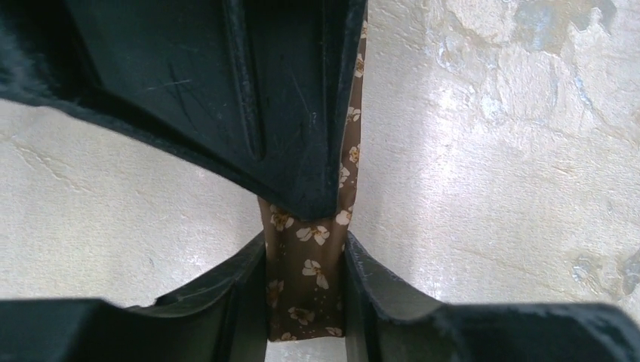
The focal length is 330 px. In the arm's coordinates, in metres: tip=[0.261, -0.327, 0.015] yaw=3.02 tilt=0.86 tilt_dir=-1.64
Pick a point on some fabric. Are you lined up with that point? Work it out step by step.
Fabric: pixel (305, 244)
Spot straight below the gripper: (308, 236)
Offset right in the image ~ 0.003 m
Offset up in the image ~ 0.002 m
Image right, in the arm's axes = (cos(yaw), sin(yaw)) = (cos(3.02), sin(3.02)) = (-0.993, 0.121)
Image up, in the arm's axes = (-sin(yaw), cos(yaw)) = (-0.121, -0.993)
Move = offset right * image right + offset up * image up = 0.003 * (-0.993, 0.121) + 0.002 * (-0.121, -0.993) = (-0.003, -0.002) m
New position = tip + move = (0.261, -0.327) + (-0.003, -0.002) = (0.258, -0.329) m
Distance to move = sqrt((-0.003)**2 + (-0.002)**2) = 0.004 m
Lined up (within 0.02 m)? 0.004 < 0.02, so yes
